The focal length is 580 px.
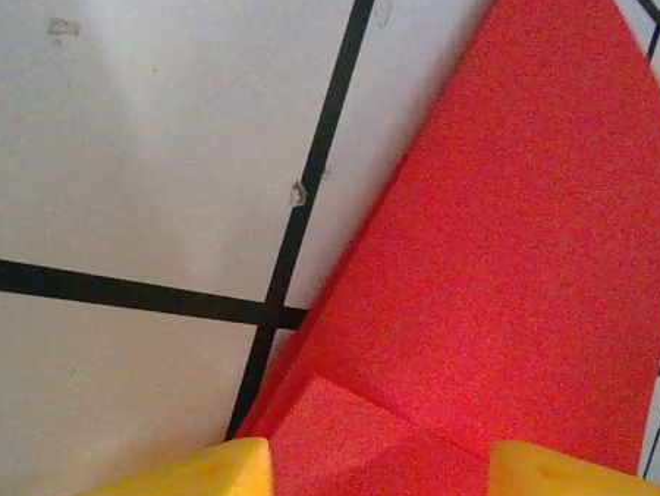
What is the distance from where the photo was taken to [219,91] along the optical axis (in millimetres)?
86

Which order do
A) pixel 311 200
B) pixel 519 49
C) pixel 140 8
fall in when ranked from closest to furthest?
1. pixel 140 8
2. pixel 311 200
3. pixel 519 49

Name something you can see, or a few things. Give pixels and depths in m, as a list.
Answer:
- layered red paper (519,238): 0.131 m

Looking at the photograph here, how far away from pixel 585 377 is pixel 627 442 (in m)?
0.053

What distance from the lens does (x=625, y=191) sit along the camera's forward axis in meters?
0.156

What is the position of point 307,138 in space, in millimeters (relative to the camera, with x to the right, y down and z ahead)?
(-4, -18, 97)

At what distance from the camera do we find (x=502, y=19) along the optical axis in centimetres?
11.8

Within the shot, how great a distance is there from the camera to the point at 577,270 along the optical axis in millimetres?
146

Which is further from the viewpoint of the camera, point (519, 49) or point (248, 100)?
point (519, 49)

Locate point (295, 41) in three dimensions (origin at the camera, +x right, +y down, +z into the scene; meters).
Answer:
(-0.005, -0.032, 0.092)

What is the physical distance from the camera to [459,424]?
12.5cm

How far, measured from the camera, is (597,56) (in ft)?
0.465

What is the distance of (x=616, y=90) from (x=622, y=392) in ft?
0.310

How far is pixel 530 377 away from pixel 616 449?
0.073 m

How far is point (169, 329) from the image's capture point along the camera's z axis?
3.52 inches

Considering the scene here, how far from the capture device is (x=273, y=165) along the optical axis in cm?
9.4

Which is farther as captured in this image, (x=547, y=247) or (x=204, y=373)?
(x=547, y=247)

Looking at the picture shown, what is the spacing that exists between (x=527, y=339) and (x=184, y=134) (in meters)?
0.094
